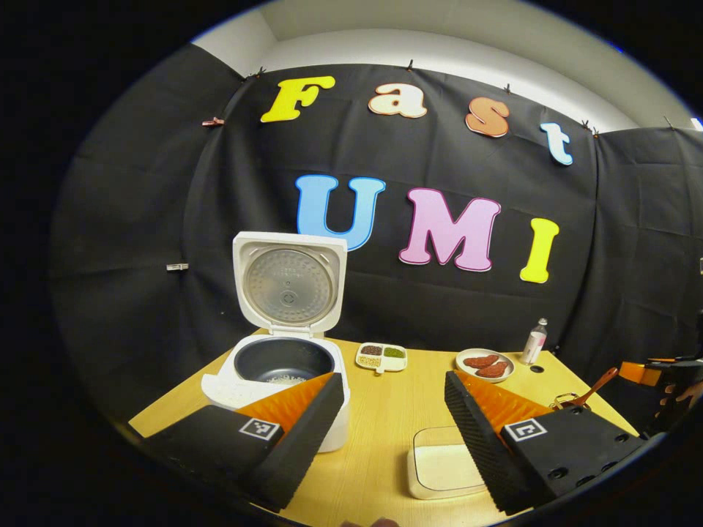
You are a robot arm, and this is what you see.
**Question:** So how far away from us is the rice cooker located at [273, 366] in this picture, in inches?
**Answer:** 18.7 inches

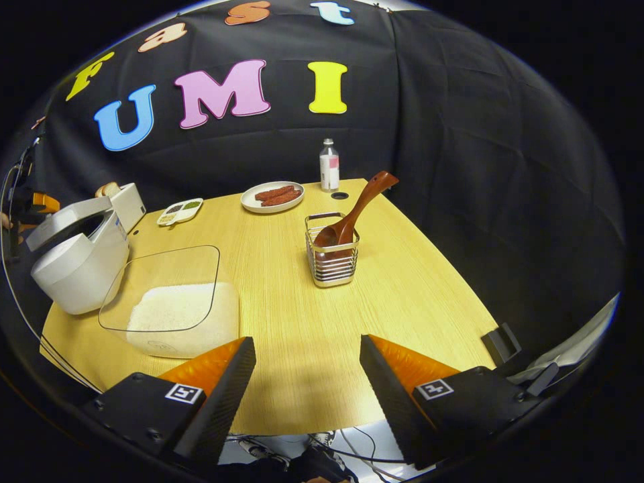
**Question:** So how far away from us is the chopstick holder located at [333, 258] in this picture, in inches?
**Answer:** 13.3 inches

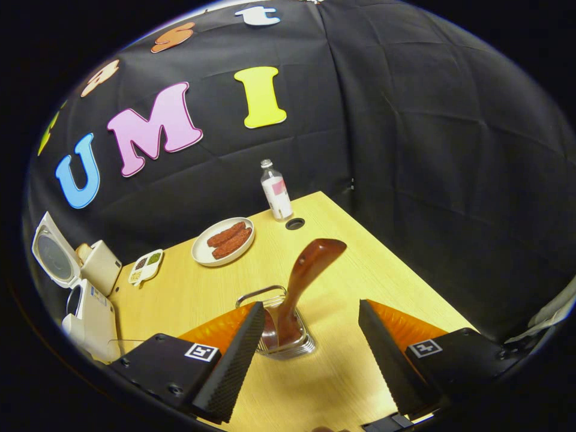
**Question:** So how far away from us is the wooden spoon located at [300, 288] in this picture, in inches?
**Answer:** 6.5 inches

